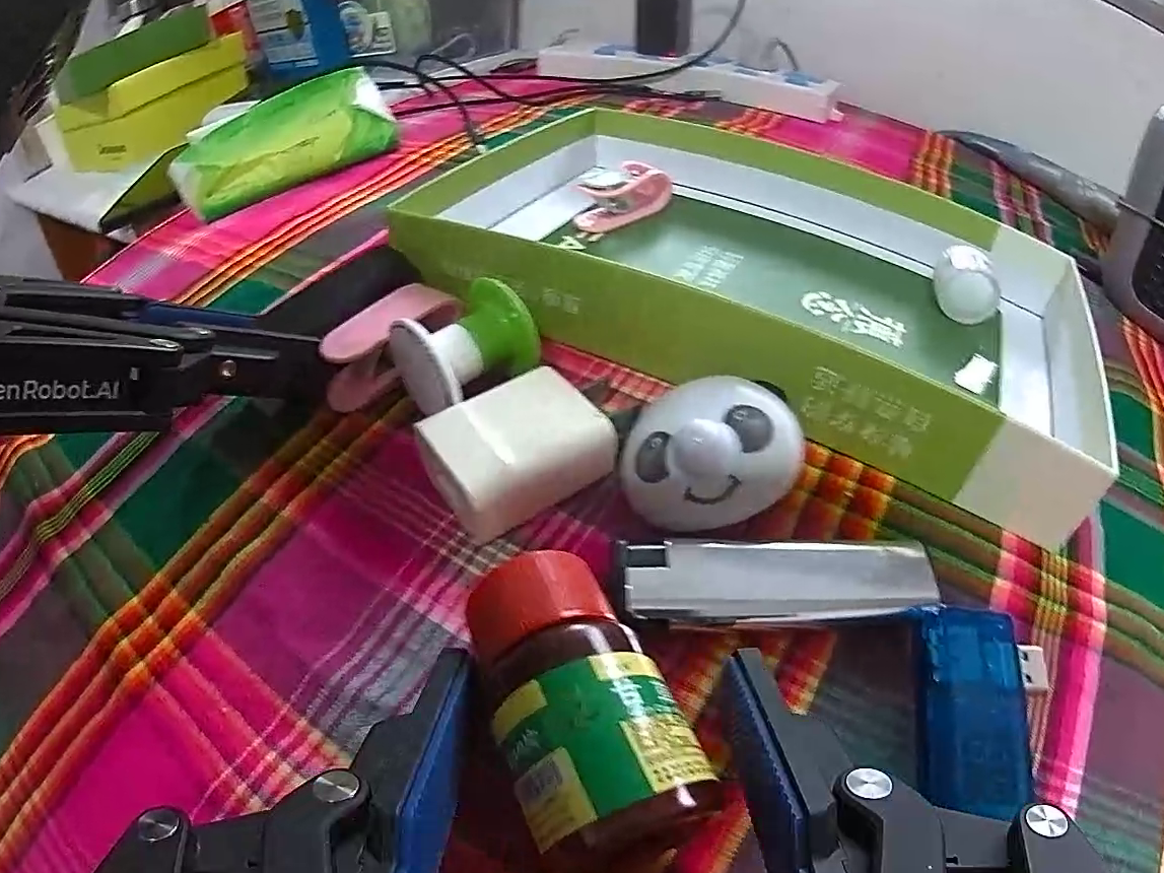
Question: Depth of the brown pill bottle seen at (602, 754) from the viewer in m? Digits only.
Answer: 0.090

Question: Hey, how wide's the brown pill bottle seen at (602, 754) in m? Digits only.
Answer: 0.030

